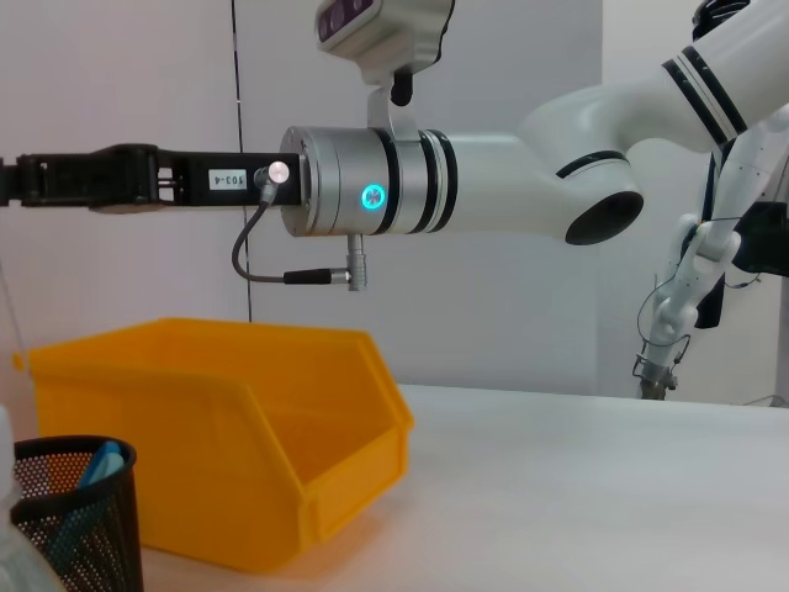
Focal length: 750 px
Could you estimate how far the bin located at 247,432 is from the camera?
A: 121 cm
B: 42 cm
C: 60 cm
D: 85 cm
B
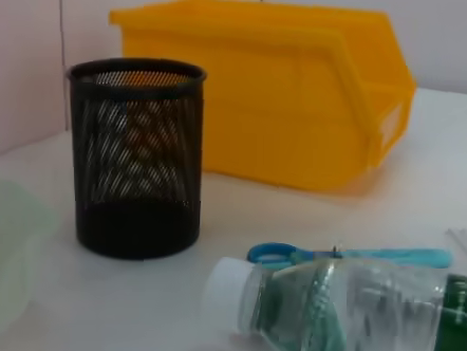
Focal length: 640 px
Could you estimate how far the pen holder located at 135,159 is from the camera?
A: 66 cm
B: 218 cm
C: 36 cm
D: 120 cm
C
